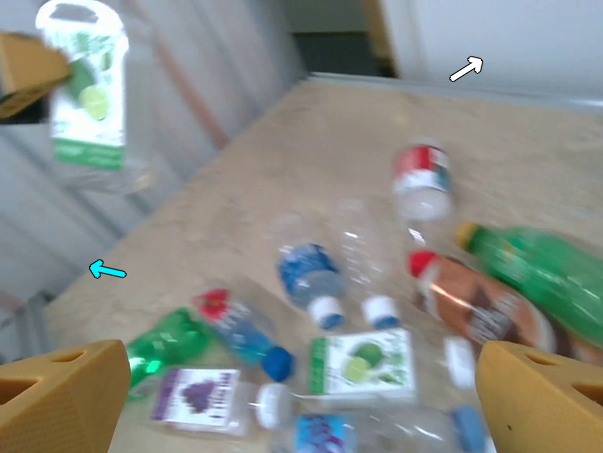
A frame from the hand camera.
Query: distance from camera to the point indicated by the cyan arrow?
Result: It's roughly 0.699 meters from the lens.
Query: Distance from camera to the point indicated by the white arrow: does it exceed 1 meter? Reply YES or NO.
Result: NO
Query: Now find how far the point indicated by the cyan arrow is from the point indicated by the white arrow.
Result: Roughly 0.791 meters in a straight line.
